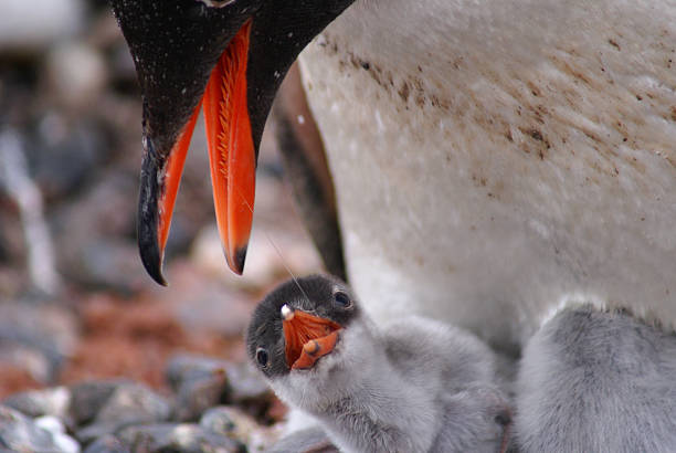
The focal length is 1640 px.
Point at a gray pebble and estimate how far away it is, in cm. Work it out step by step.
Position in the image: (126, 411)
Edges: (75, 433), (162, 397)
Size in pixels = √((162 - 75)² + (433 - 397)²) = 94 px
Actual size ≈ 2.9 cm
Distance = focal length × actual size / size in pixels = 1640 × 2.9 / 94 = 50.6 cm
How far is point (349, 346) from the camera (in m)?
0.41
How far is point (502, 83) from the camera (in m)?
0.40
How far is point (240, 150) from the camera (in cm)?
37.7
